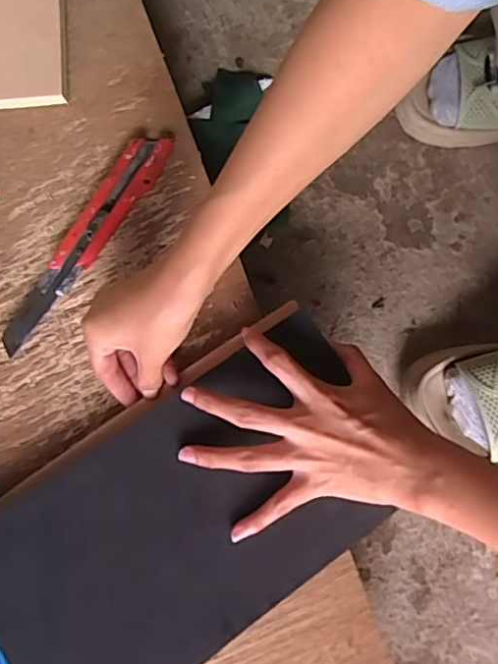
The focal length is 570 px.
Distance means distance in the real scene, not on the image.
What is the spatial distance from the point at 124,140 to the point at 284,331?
0.20m

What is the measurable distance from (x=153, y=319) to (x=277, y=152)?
0.13 m

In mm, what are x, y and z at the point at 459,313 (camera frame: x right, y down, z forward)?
(194, -19, 518)

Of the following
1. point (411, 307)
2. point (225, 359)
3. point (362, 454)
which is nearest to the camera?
point (362, 454)

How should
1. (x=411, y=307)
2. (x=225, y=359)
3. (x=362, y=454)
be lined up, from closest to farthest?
(x=362, y=454) → (x=225, y=359) → (x=411, y=307)

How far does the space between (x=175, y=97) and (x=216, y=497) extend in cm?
31.6

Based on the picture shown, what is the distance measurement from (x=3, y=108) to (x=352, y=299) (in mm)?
338

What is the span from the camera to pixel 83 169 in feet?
1.47

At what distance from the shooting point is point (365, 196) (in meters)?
0.53

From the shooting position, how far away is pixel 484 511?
325 millimetres

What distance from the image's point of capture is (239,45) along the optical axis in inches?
21.06

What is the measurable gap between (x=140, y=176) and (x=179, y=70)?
0.16 metres

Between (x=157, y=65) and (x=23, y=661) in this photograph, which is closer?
(x=23, y=661)

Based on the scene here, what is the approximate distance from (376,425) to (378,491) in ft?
0.13

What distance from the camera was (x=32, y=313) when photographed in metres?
0.43

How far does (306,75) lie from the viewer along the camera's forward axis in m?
0.28

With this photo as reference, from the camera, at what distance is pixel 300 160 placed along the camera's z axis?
29.9 centimetres

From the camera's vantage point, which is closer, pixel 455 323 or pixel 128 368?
pixel 128 368

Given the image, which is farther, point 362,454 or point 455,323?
point 455,323

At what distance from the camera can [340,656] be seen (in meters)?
0.42

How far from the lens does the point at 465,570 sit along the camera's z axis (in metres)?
0.49

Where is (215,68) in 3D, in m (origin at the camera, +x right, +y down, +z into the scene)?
(-0.033, -0.262, 0.534)

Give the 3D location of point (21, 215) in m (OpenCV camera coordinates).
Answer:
(-0.179, -0.094, 0.443)
